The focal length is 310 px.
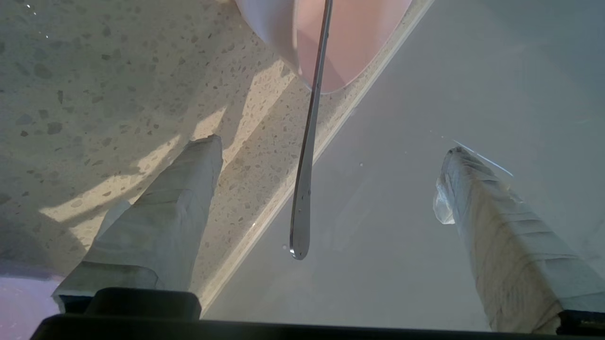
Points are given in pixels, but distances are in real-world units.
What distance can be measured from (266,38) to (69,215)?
0.385 ft

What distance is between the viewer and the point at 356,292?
0.664 ft

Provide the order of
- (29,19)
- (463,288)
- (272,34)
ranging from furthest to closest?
1. (463,288)
2. (272,34)
3. (29,19)

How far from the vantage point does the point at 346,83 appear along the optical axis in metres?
0.174

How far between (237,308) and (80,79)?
0.174 metres

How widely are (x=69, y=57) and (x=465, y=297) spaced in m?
0.232

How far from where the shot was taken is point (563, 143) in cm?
19.3

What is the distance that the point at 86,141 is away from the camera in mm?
119

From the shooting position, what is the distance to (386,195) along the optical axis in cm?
21.1

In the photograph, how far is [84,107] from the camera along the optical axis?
0.364 feet

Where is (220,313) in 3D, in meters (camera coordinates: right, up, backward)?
(-0.059, -0.103, -0.218)

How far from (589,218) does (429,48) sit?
151 millimetres

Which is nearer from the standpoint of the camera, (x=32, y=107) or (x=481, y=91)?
(x=32, y=107)

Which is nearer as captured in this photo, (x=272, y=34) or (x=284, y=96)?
(x=272, y=34)

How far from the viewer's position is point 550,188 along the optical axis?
190 millimetres

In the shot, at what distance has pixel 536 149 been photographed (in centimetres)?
19.6

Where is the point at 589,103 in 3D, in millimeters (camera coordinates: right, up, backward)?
(185, 44, -194)

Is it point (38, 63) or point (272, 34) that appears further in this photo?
point (272, 34)

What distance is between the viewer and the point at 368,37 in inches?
7.18

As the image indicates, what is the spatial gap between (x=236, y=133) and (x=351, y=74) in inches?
3.32

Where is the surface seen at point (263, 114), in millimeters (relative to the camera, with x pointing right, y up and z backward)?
(-28, 41, -219)

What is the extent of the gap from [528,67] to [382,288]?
182 millimetres

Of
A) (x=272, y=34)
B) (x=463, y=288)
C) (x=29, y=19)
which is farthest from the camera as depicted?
(x=463, y=288)
